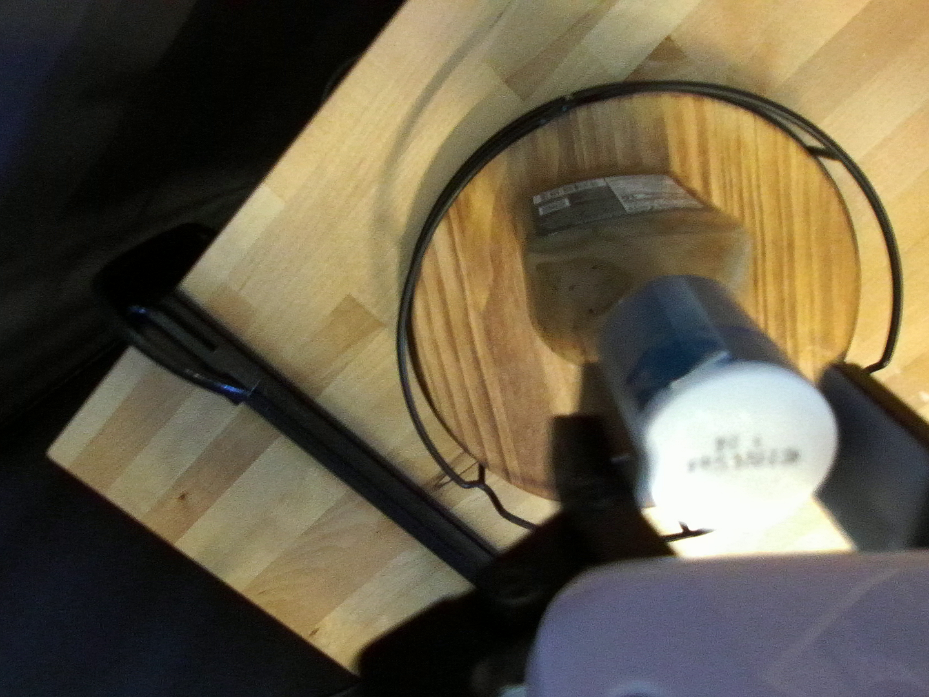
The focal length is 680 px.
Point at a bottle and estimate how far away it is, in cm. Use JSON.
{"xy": [739, 440], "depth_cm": 13.7}
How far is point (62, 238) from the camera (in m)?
0.574
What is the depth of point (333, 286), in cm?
38.1
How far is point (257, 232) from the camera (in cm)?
37.3
